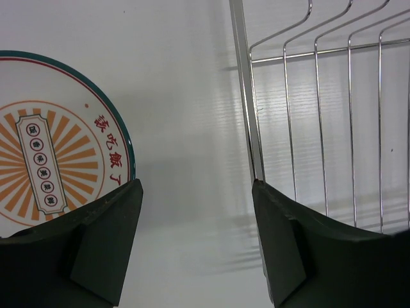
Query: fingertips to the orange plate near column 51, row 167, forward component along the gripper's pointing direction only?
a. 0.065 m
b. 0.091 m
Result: a.
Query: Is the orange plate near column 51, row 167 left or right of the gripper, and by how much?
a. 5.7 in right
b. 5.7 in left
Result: b.
